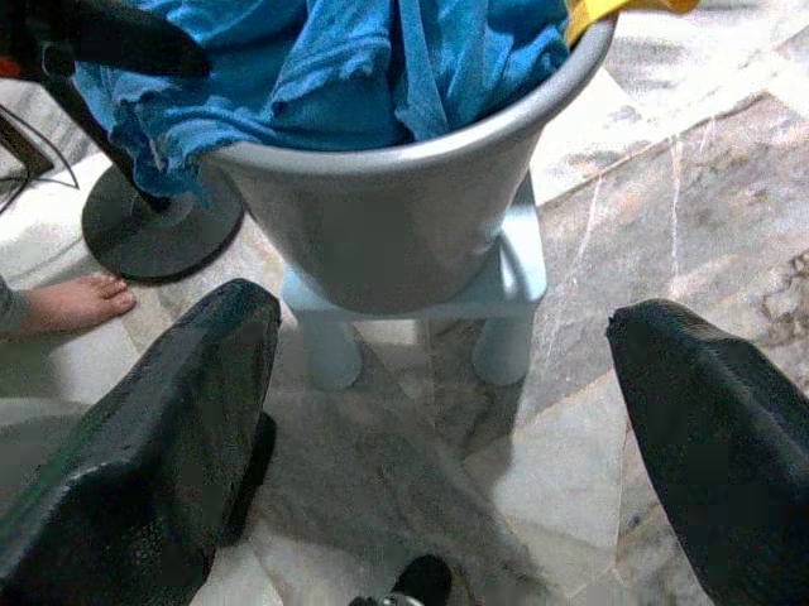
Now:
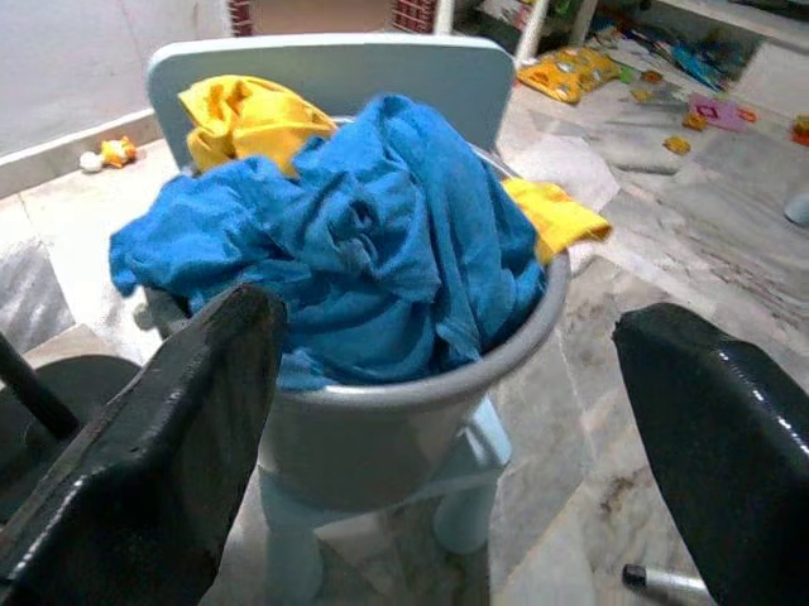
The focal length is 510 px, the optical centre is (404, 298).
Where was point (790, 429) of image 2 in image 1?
on the gripper
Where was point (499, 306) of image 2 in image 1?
[475, 81]
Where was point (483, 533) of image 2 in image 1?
[518, 370]
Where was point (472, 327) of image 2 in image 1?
[435, 108]
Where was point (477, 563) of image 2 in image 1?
[508, 396]
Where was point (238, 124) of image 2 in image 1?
out of view
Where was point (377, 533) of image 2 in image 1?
[417, 348]
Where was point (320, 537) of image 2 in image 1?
[364, 339]
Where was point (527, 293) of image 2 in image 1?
[522, 66]
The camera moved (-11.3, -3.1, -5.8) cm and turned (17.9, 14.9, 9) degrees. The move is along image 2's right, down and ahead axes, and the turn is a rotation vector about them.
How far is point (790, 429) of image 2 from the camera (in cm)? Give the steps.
In image 1: it moves with the camera, so can't triangulate
Estimated depth ~ 6.2 cm
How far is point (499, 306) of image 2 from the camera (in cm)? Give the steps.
In image 1: (475, 81)
Lens distortion: small
Corrected for the turn = (475, 81) rotated by (-17.9, -14.9, -9) degrees = (320, 254)
Disparity in x = 320 - 499 = -179 px
Pixels from centre = 320 - 404 = -84 px
Depth = (focal length * move right - pixels from centre * move ahead) / disparity = (510 * (-11.3) - (-84) * (-5.8)) / (-179) = (-5763 - 487.2) / (-179) = -6250.2 / (-179) = 34.9 cm
